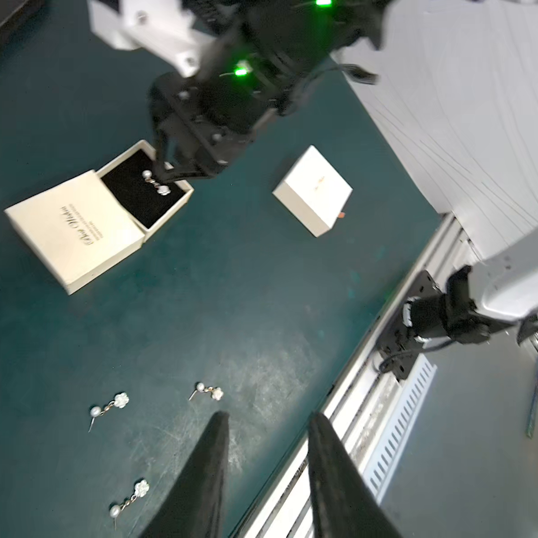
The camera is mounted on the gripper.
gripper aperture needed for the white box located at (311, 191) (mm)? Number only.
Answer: 91
